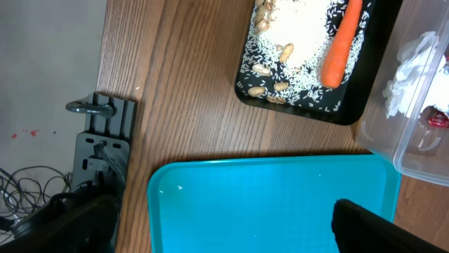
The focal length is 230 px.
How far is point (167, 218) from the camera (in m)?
0.369
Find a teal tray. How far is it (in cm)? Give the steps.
Location: (266, 204)
Endpoints: (148, 203), (396, 203)
Size in the image = 396 - 148 = 248 px
Real size ≈ 41.7 cm
Depth = focal length · real size / size in the image = 230 · 41.7 / 248 = 38.7 cm
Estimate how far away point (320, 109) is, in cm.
35.1
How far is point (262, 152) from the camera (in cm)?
35.9
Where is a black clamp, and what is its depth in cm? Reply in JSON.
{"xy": [105, 133], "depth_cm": 30.6}
